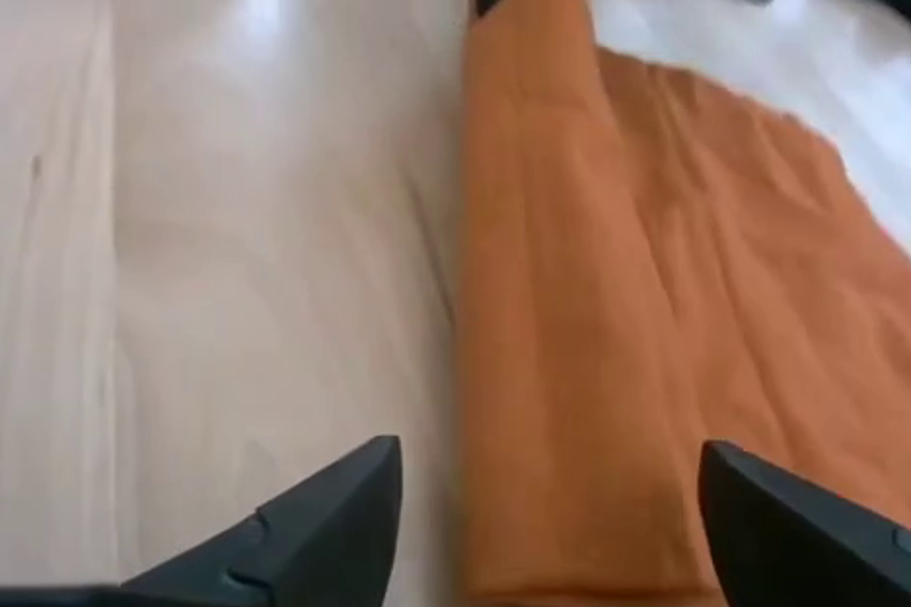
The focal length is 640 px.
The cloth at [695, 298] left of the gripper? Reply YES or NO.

NO

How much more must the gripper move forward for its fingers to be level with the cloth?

8.9 centimetres

